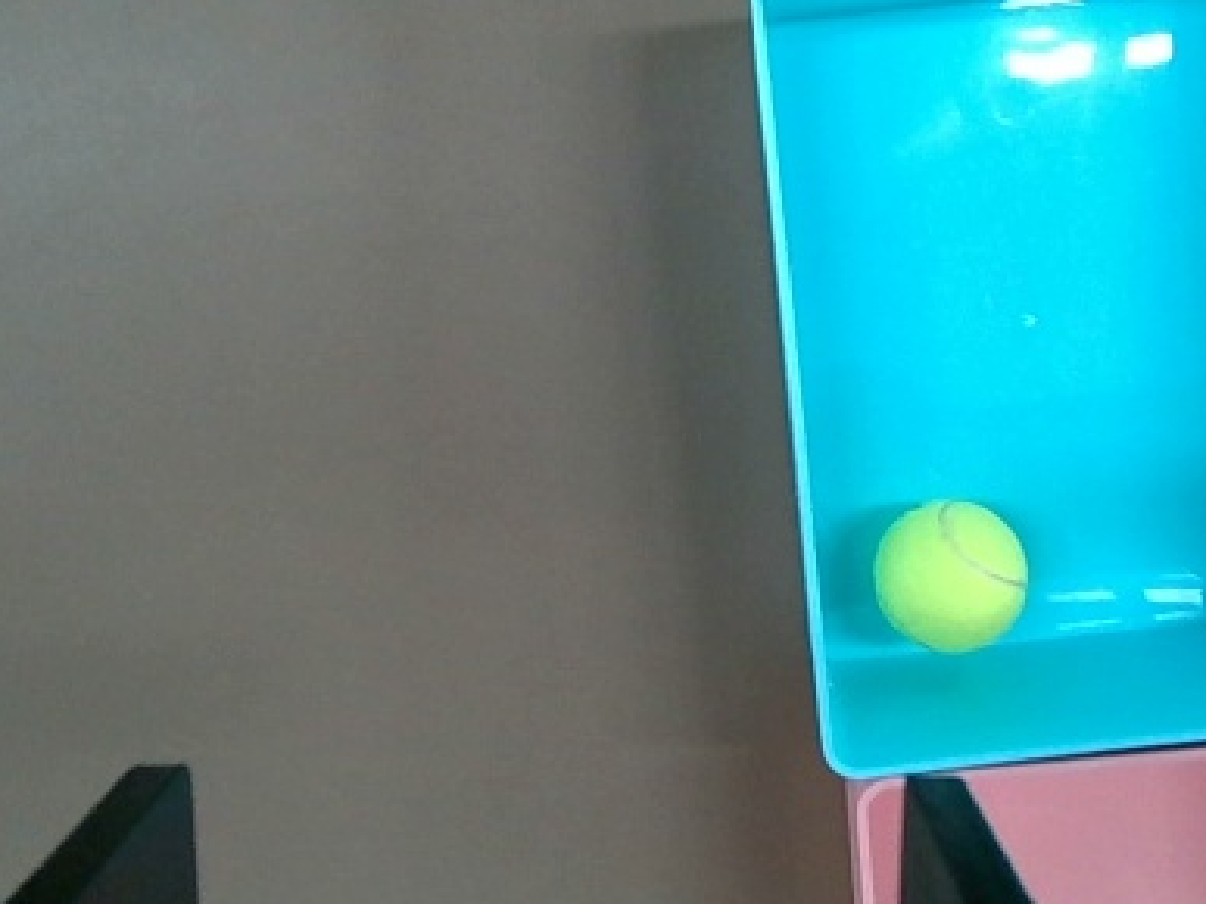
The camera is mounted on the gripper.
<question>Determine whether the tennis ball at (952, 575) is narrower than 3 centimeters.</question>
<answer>No</answer>
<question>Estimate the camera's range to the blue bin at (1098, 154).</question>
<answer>54.2 centimeters</answer>
